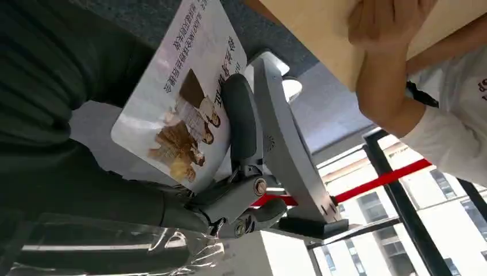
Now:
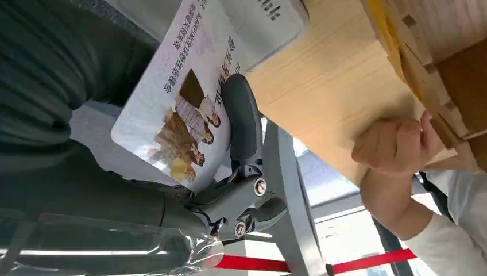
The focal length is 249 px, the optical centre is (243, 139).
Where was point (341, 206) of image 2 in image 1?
[338, 150]
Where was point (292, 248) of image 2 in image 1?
[296, 183]
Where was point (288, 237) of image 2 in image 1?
[291, 173]
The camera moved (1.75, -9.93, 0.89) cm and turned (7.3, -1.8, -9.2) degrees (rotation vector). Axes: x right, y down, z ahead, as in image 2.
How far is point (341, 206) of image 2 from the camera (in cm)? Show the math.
In image 1: (338, 150)
Lens distortion: small
Corrected for the turn = (338, 150) rotated by (-7.3, 1.8, 9.2) degrees = (343, 199)
Shift in y = 199 - 206 = -7 px, too small to triangulate
Depth by eye ≈ 322.2 cm
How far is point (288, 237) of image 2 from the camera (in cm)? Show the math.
In image 1: (291, 173)
Lens distortion: small
Corrected for the turn = (291, 173) rotated by (-7.3, 1.8, 9.2) degrees = (292, 214)
Shift in y = 214 - 237 = -23 px
Pixels from centre = 214 - 139 = 75 px
Depth = (focal length × move down - pixels from centre × move ahead) / shift = (249 × (-9.93) - 75 × 0.89) / (-23) = (-2472.57 - 66.75) / (-23) = -2539.32 / (-23) = 110.4 cm
